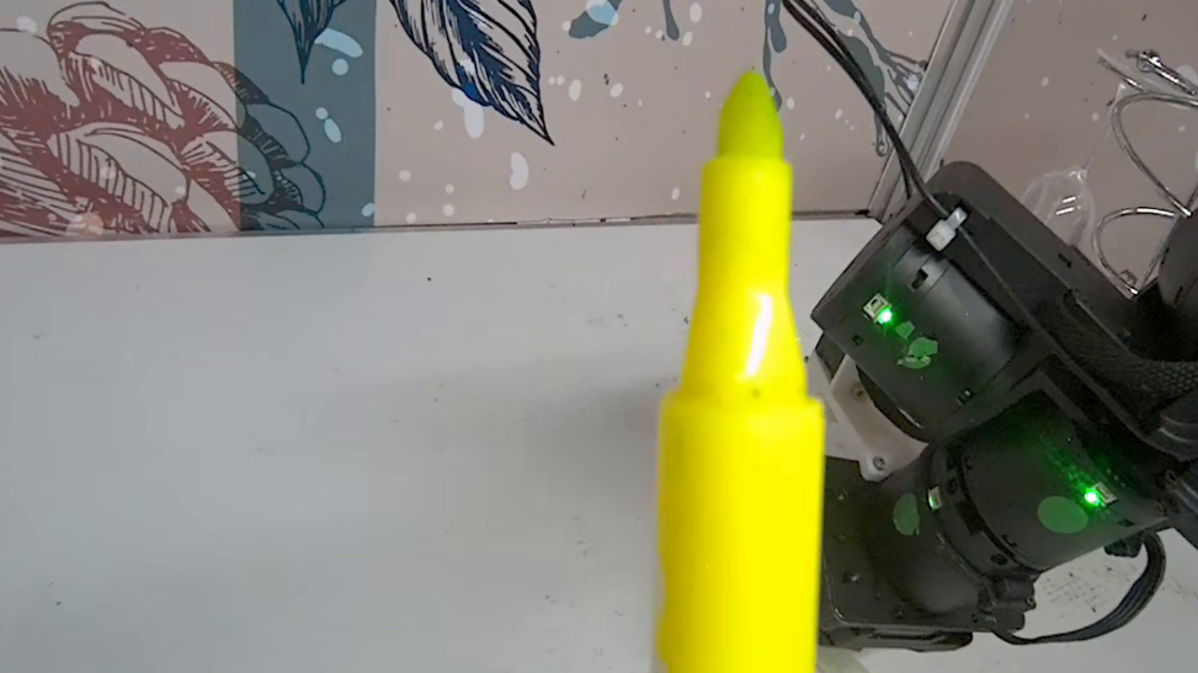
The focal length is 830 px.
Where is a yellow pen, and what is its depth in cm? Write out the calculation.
Position in the image: (741, 453)
Endpoints: (662, 598), (817, 605)
Span in pixels = √((817 − 662)² + (605 − 598)²) = 155 px
Real span ≈ 1.3 cm
Distance = focal length × real span ÷ span in pixels = 830 × 1.3 ÷ 155 = 7.0 cm
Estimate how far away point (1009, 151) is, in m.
0.847
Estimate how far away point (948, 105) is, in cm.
88.6
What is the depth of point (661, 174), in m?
0.756
